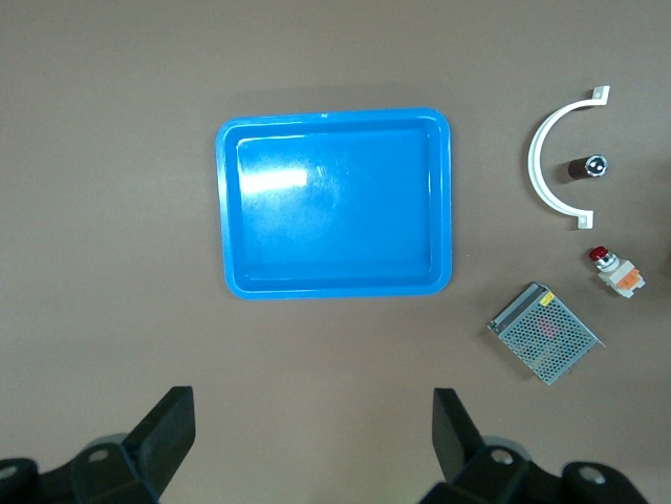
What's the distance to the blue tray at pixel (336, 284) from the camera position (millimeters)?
Approximately 617 mm.

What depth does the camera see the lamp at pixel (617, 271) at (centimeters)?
Approximately 56.9 cm.

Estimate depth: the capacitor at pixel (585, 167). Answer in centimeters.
Approximately 54.8 cm.

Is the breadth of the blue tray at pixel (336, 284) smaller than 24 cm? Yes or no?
No.

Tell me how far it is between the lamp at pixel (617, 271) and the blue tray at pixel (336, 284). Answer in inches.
Approximately 15.8 in.

